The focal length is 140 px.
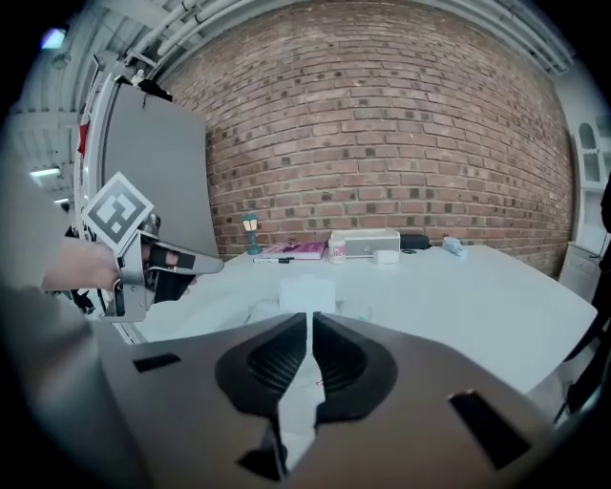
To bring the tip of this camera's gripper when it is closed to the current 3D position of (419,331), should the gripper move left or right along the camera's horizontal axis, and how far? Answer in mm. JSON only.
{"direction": "right", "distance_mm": 182}

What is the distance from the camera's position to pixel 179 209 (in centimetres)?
50.5

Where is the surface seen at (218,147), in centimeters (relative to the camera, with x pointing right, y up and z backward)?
(-50.9, 52.8, -63.6)

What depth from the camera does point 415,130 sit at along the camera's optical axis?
0.432 m

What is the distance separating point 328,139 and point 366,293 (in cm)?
59.3

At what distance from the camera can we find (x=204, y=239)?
2.110 ft

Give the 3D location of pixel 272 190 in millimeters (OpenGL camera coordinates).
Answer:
(-174, 243, -640)

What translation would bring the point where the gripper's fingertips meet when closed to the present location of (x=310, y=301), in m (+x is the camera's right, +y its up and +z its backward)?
(0.008, -0.039, -0.111)

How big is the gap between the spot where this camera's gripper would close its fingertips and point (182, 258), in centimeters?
15.7

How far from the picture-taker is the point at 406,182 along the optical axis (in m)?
0.508

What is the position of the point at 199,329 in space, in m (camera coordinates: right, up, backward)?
(-0.209, -0.165, -0.208)

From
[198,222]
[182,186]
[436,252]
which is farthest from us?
[198,222]

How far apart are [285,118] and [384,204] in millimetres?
584

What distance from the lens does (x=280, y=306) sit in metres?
0.225

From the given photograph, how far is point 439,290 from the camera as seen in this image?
10.02 inches

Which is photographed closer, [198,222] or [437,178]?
[437,178]

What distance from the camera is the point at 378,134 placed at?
478 mm

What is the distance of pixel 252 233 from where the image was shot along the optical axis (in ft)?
2.061

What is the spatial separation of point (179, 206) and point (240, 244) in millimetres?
362

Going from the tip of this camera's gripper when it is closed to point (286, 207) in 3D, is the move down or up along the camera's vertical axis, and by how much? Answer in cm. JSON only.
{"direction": "up", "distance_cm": 21.3}

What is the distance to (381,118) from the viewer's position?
0.455m

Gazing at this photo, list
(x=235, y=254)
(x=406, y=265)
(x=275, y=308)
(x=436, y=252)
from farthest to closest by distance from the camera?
1. (x=235, y=254)
2. (x=436, y=252)
3. (x=406, y=265)
4. (x=275, y=308)

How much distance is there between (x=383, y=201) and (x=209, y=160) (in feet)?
3.089

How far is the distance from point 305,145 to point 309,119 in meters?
0.124

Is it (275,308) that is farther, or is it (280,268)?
(280,268)

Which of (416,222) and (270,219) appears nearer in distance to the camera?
(416,222)

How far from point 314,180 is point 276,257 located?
35.6cm
